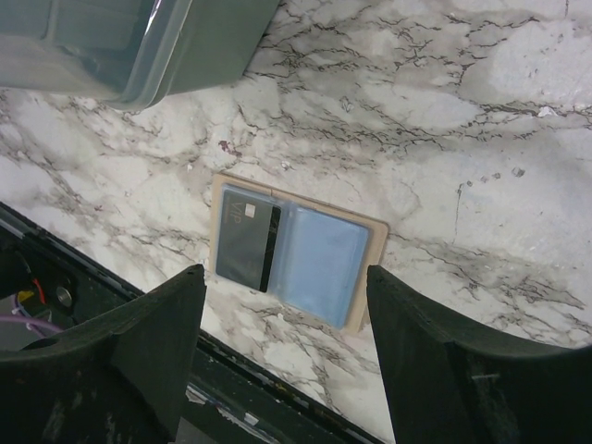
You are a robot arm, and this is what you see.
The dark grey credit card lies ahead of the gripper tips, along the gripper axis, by 12.2 cm.
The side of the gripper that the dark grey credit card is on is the left.
